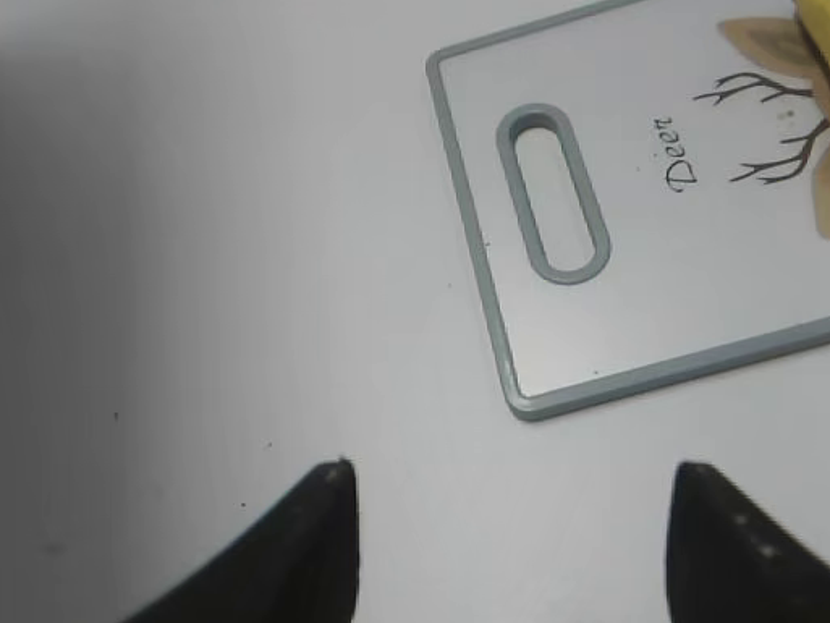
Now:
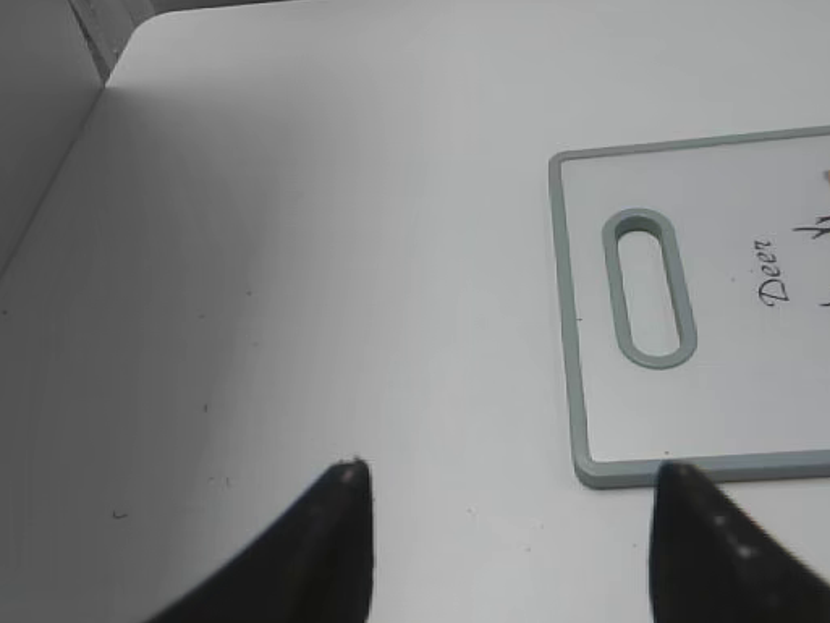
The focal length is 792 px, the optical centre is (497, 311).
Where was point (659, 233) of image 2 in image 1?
[555, 128]
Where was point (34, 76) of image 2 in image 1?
out of view
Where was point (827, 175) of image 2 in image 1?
[721, 27]
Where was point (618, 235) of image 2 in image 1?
[514, 137]
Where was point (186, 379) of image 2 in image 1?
[88, 387]
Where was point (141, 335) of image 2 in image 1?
[27, 348]
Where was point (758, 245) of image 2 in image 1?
[658, 124]
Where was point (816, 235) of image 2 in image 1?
[716, 101]
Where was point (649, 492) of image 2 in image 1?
[585, 414]
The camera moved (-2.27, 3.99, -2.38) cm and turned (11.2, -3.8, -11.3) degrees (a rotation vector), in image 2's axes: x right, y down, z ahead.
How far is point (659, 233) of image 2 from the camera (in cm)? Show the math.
In image 1: (555, 128)
Lens distortion: small
Without the rotation = (555, 128) rotated by (-11.2, 3.8, 11.3) degrees = (625, 304)
Disparity in y = 304 − 233 = 71 px
Pixels from centre = 304 − 311 = -7 px
Depth = (focal length × move down − pixels from centre × move ahead) ÷ disparity = (792 × 3.99 − (-7) × (-2.38)) ÷ 71 = (3160.08 − 16.66) ÷ 71 = 3143.42 ÷ 71 = 44.3 cm
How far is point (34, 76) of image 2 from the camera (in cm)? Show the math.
In image 1: out of view, so can't triangulate
Depth ≈ 50.2 cm
